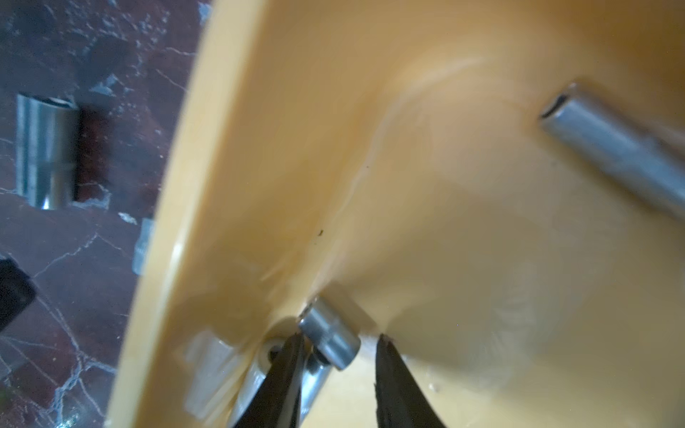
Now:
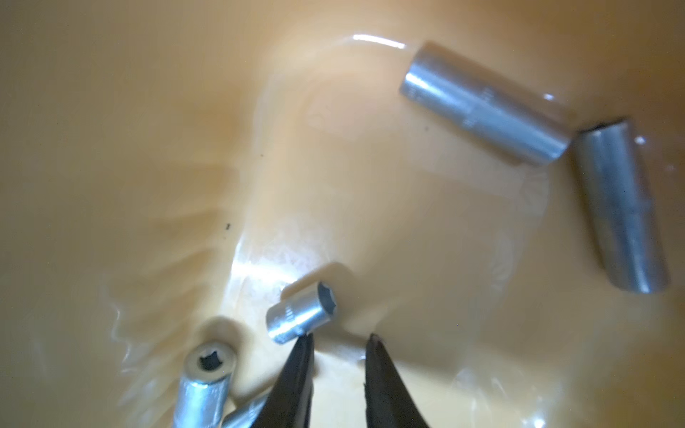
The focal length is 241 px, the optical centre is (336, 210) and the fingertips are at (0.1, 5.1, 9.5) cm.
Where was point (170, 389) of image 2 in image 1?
[243, 375]
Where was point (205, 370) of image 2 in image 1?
[270, 361]
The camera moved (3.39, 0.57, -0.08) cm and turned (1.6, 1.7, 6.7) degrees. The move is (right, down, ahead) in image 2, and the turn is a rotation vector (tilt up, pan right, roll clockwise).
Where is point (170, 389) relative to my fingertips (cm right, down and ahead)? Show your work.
Same point in image 1: (243, 375)
Lens distortion: small
Corrected for the turn = (243, 375) rotated by (-1.6, -1.7, -6.7) degrees = (254, 398)
Parallax in x = 254 − 170 = 84 px
Pixels from centre = 254 − 336 = -82 px
Depth = (focal length × move right − pixels from centre × move ahead) ÷ parallax = (241 × 3.39 − (-82) × (-0.08)) ÷ 84 = (816.99 − 6.56) ÷ 84 = 810.43 ÷ 84 = 9.6 cm
Right of the camera ≈ -6.7 cm
Down from the camera ≈ 6.7 cm
Offset = (right, down, depth) − fingertips = (-6.7, 6.7, 9.6) − (0.1, 5.1, 9.5) = (-6.8, 1.6, 0.1) cm
Between the fingers? no
